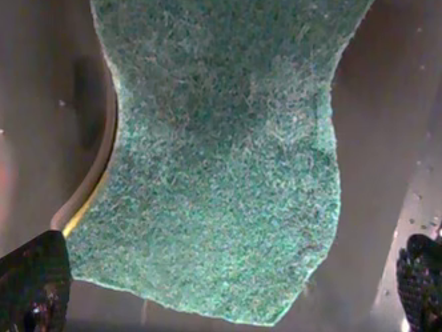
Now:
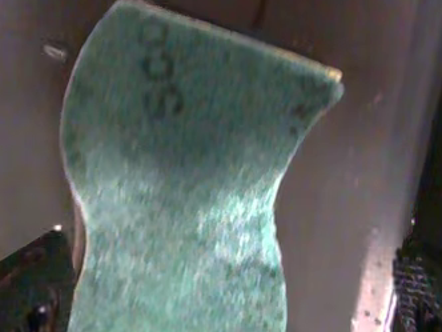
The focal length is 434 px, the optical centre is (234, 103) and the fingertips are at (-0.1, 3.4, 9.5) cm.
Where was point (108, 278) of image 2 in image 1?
[144, 152]
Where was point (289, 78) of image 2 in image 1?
out of view
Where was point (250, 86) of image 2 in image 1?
out of view
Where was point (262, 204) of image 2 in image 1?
[321, 78]
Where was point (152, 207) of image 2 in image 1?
[197, 69]
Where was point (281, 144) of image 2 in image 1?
[350, 3]
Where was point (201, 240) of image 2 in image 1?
[251, 113]
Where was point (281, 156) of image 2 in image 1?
[348, 19]
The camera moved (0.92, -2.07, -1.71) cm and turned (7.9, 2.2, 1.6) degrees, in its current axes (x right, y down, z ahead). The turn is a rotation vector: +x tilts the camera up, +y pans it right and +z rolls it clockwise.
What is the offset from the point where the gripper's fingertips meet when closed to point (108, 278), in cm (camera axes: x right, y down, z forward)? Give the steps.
Same point in image 1: (144, 152)
Lens distortion: small
With the camera's turn undone = (144, 152) rotated by (-7.9, -2.2, -1.6) degrees = (126, 218)
Parallax in y = 218 − 278 = -60 px
Pixels from centre = 218 − 103 = 115 px
Depth = (focal length × move down − pixels from centre × move ahead) ÷ parallax = (434 × (-2.07) − 115 × (-1.71)) ÷ (-60) = (-898.38 − (-196.65)) ÷ (-60) = -701.73 ÷ (-60) = 11.7 cm
Right of the camera = (x − centre x) × depth ÷ focal length = (108 − 234) × 11.7 ÷ 434 = -3.4 cm
Down from the camera = (y − centre y) × depth ÷ focal length = (278 − 103) × 11.7 ÷ 434 = 4.7 cm
Offset = (right, down, depth) − fingertips = (-3.4, 4.7, 11.7) − (-0.1, 3.4, 9.5) = (-3.3, 1.3, 2.2) cm
Between the fingers? no
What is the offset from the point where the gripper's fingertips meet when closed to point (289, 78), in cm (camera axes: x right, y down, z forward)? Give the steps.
Same point in image 1: out of view, so can't triangulate
Depth ≈ 11.5 cm
Right of the camera = (x − centre x) × depth ÷ focal length = (289 − 234) × 11.5 ÷ 434 = 1.5 cm
Down from the camera = (y − centre y) × depth ÷ focal length = (78 − 103) × 11.5 ÷ 434 = -0.7 cm
Offset = (right, down, depth) − fingertips = (1.5, -0.7, 11.5) − (-0.1, 3.4, 9.5) = (1.6, -4.1, 2.0) cm
Between the fingers? no
